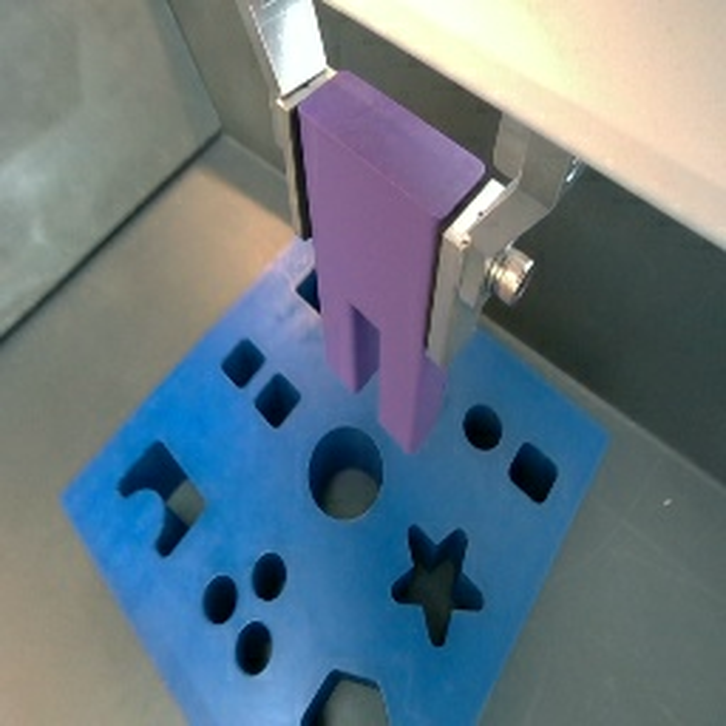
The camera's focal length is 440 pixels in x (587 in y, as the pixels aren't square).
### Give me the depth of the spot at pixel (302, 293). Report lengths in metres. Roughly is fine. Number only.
0.32

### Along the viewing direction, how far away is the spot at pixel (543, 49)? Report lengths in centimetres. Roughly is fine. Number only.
7

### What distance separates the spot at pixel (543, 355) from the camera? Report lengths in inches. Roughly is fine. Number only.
13

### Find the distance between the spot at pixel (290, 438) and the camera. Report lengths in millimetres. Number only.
263

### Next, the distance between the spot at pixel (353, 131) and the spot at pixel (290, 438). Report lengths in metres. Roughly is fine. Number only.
0.17

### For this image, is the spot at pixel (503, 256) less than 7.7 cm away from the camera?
no

